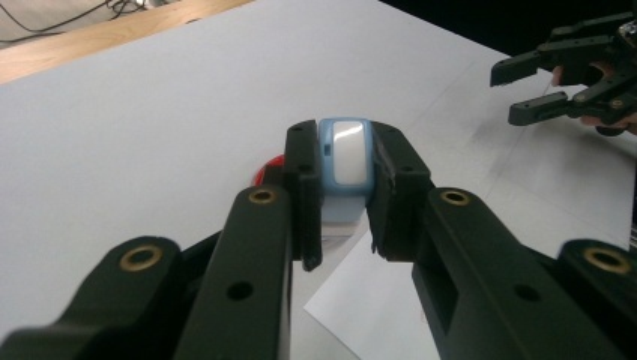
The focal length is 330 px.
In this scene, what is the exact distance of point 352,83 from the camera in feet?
1.203

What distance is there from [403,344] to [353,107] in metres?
0.226

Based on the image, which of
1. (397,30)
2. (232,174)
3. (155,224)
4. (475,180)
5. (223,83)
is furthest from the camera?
(397,30)

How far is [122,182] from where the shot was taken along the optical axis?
237mm

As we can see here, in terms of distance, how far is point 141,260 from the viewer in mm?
63

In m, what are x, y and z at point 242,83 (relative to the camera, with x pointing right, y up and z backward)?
(-0.078, 0.101, -0.341)

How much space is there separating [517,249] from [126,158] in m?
0.268

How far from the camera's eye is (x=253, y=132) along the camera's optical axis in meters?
0.290

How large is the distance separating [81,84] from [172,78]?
0.263 feet

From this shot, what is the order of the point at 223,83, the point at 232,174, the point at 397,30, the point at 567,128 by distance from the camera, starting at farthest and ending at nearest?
the point at 397,30
the point at 567,128
the point at 223,83
the point at 232,174

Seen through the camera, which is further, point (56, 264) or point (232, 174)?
point (232, 174)

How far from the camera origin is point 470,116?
13.79 inches

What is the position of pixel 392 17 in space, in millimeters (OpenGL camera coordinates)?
(118, 253, -504)

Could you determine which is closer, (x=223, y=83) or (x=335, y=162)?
(x=335, y=162)

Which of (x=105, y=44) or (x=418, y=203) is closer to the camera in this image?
(x=418, y=203)

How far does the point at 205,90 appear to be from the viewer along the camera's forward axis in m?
0.323

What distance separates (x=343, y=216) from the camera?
0.360ft

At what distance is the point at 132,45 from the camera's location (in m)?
0.366

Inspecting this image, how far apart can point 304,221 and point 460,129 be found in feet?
0.961

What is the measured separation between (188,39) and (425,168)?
1.278 ft

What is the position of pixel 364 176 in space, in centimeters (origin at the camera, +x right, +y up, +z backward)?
(1.5, 0.1, -10.0)

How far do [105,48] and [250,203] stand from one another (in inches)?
15.68

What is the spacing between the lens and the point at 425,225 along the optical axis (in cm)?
8.0
